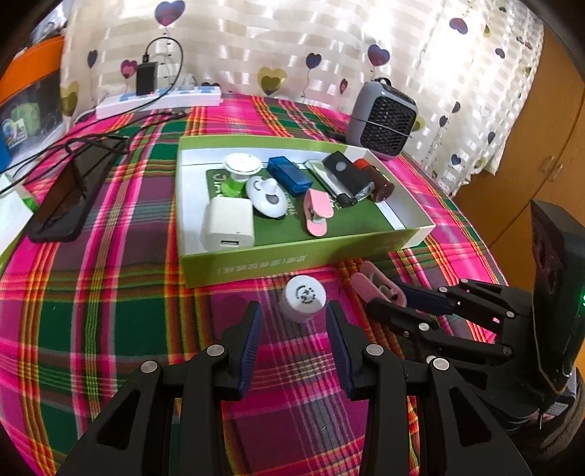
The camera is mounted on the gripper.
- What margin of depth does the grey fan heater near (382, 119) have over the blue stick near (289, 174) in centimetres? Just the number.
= 8
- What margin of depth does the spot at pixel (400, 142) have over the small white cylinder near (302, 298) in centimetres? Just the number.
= 20
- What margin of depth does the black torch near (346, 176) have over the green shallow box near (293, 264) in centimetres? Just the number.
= 9
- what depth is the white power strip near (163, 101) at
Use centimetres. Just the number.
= 29
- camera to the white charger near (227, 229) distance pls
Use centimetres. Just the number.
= 14
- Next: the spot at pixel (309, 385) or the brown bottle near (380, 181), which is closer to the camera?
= spot at pixel (309, 385)
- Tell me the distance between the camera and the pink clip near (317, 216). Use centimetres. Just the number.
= 18
